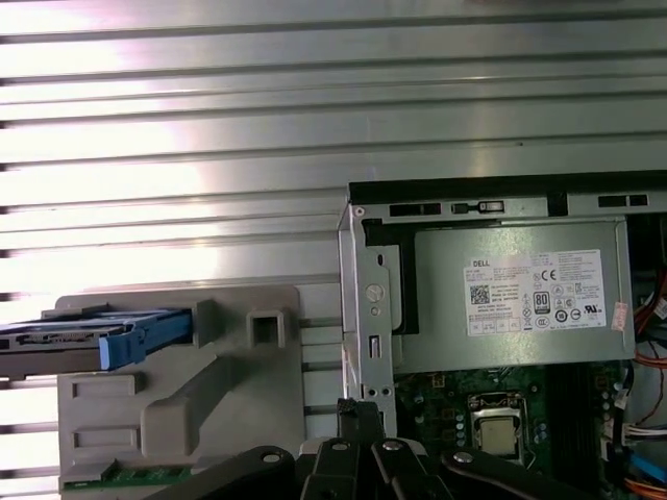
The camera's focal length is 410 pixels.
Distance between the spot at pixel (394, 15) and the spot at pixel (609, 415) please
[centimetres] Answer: Around 41.0 centimetres
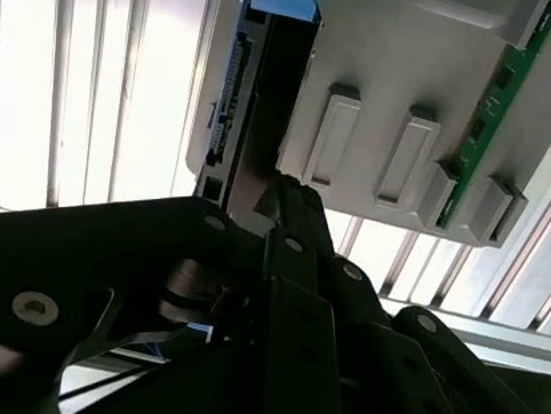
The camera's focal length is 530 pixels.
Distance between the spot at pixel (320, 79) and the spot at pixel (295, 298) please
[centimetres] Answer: Around 22.4 centimetres
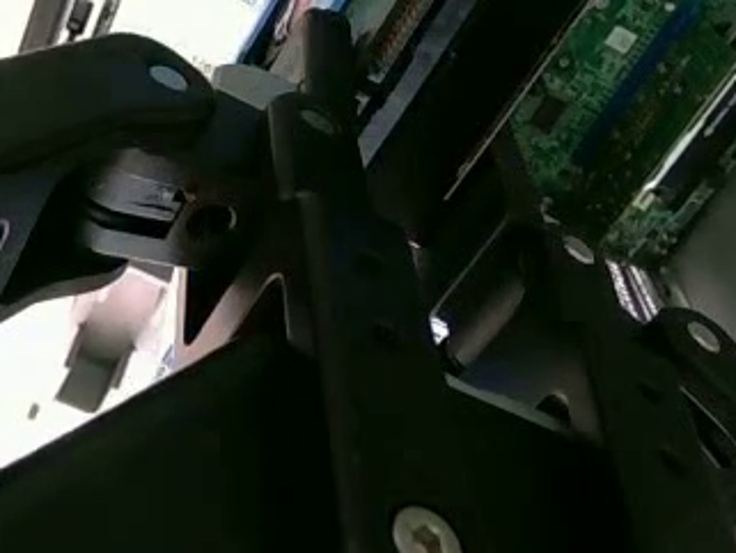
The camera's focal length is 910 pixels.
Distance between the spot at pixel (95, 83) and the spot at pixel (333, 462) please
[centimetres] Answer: Around 5.4 centimetres
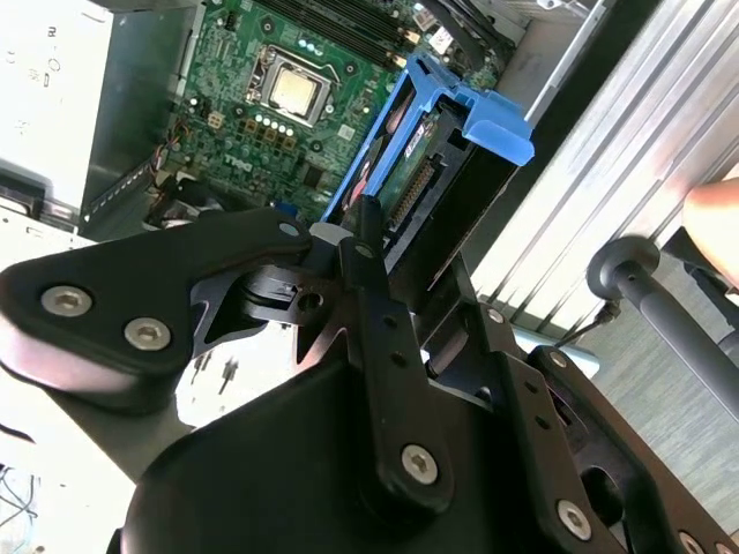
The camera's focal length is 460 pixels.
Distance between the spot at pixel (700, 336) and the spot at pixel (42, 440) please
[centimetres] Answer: Around 53.1 centimetres
